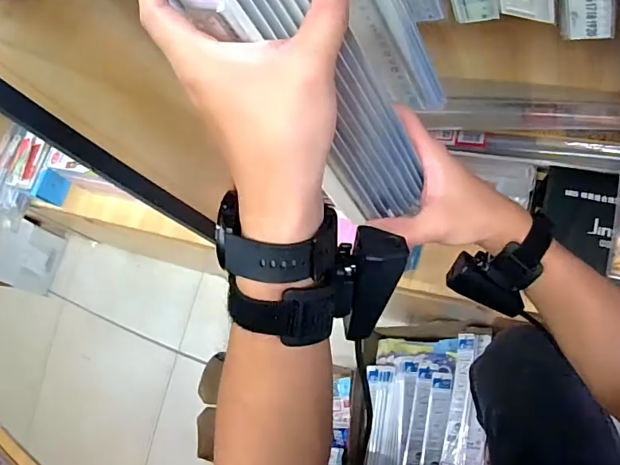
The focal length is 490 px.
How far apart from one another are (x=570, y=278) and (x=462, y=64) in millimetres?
412

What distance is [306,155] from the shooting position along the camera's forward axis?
22.3cm

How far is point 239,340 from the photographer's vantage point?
0.919 feet

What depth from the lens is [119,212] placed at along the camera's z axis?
3.130 ft

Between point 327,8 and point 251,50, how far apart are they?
1.62 inches

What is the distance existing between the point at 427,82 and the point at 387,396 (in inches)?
24.12

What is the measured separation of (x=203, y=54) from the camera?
0.216 m

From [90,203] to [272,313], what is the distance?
89.4cm

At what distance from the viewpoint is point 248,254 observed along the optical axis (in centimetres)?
24.2

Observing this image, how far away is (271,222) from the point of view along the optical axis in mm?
231

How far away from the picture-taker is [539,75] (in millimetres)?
600

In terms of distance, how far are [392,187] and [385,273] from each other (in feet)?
0.257

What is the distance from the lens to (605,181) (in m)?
0.531

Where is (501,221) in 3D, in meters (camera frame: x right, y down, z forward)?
(0.138, -0.008, 0.337)

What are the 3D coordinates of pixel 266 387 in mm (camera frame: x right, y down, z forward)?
(-26, 90, 277)

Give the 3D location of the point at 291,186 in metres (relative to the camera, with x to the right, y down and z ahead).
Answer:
(-0.009, -0.021, 0.226)

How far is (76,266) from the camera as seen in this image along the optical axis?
1.602m

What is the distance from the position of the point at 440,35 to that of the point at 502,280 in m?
0.375
